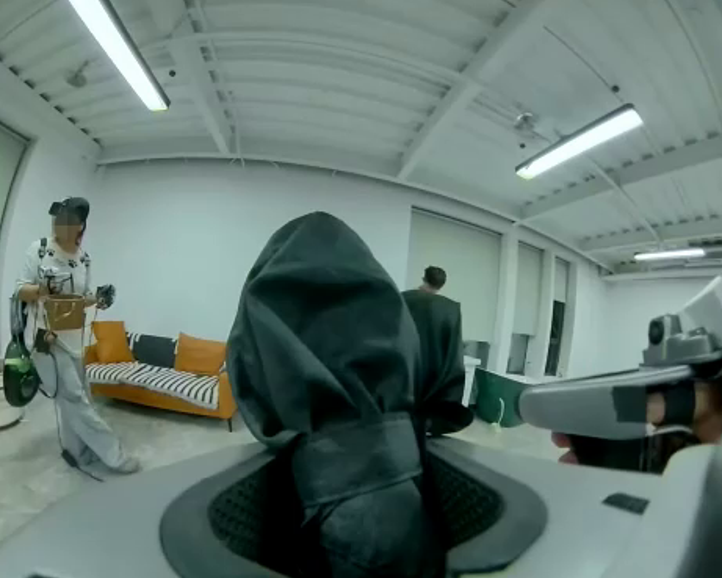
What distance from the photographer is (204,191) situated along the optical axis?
2156 millimetres

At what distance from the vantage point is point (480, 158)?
2.187 m

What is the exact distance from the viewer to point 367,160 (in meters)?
2.433

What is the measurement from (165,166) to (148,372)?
7.132 feet

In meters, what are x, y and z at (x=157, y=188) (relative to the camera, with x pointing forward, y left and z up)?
(2.020, 2.162, 1.169)

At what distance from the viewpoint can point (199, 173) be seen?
7.075ft

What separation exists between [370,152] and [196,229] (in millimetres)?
1941

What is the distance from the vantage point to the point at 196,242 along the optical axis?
2.092m

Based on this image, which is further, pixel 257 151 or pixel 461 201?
pixel 461 201

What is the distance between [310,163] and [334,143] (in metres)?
0.313

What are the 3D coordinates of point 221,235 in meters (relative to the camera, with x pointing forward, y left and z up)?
(2.166, 1.382, 0.568)

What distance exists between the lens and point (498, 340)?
2915 mm

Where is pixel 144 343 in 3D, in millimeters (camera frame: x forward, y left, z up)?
(1787, 2143, -466)

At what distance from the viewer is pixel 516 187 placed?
2512 mm

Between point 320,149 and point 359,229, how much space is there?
939 mm

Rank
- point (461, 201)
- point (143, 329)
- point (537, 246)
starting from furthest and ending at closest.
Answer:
1. point (537, 246)
2. point (461, 201)
3. point (143, 329)

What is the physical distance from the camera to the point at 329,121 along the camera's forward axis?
1.951m

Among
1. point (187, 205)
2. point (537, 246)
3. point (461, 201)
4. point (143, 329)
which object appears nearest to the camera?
point (143, 329)

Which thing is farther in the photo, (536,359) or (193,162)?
(536,359)

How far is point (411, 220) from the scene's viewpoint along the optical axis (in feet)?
9.171

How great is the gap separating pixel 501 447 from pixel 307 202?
3078mm

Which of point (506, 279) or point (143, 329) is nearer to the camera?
point (143, 329)

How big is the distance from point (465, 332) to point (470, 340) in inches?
5.64
